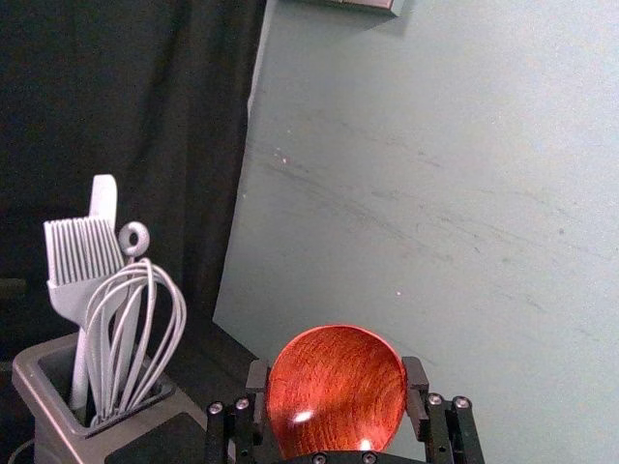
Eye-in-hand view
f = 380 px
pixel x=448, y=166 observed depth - 60.7 centimetres
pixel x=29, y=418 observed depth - 34.0 centimetres
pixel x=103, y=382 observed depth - 19.8 centimetres
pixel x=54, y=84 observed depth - 62.7 centimetres
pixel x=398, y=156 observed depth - 65.0 centimetres
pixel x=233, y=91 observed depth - 77.5 centimetres
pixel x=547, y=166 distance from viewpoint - 53.0 centimetres
